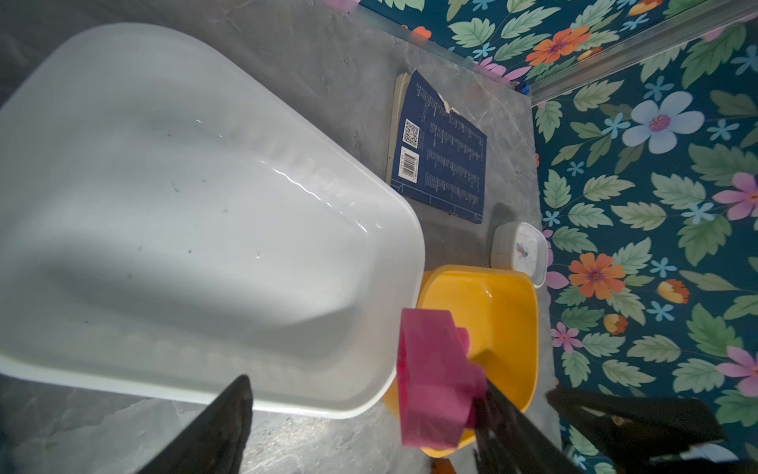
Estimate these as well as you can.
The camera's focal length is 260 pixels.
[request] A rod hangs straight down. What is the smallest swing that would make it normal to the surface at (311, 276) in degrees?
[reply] 0°
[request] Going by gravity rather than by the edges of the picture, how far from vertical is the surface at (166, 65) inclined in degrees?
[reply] 7°
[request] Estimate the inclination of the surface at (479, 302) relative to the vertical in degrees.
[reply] 87°
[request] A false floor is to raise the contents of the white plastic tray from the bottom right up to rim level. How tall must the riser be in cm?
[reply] 6 centimetres
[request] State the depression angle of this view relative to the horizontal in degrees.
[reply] 52°
